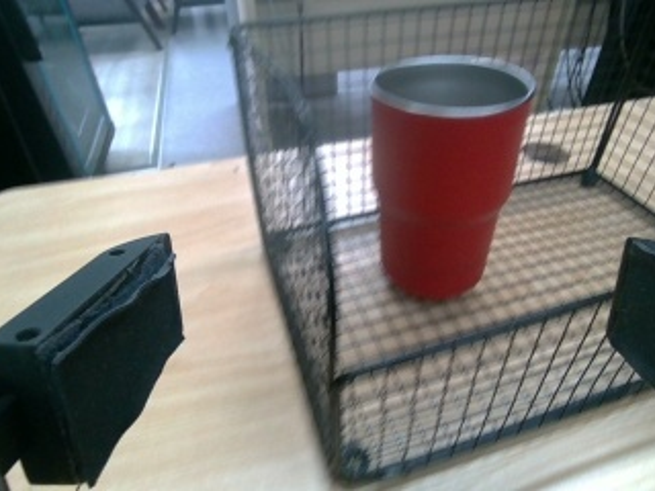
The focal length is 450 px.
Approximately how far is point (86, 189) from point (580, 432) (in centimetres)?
44.8

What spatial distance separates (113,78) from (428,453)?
2.824 metres

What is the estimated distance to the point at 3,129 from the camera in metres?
1.069

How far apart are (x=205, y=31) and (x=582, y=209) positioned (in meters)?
3.386

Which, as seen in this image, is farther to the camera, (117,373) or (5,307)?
(5,307)

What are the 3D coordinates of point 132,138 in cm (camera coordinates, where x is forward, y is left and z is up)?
(195.8, 84.3, 46.5)

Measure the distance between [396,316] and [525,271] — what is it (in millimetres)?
109

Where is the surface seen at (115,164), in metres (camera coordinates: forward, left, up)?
(1.783, 0.831, 0.318)

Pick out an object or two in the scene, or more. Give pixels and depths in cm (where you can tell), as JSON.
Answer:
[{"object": "black wire basket", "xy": [303, 266]}, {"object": "red steel-lined tumbler", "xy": [445, 174], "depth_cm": 22.2}]

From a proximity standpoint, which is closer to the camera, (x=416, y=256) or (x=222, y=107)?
(x=416, y=256)

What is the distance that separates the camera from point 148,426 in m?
0.246

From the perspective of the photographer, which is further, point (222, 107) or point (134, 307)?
point (222, 107)

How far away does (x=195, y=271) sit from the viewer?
34.1cm

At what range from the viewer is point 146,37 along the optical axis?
10.289 feet

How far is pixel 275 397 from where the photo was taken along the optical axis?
25.5 centimetres

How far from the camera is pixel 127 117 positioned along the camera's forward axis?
211.9 centimetres

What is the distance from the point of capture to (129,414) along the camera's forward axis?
2.87 inches

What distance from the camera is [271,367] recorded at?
27.1 centimetres
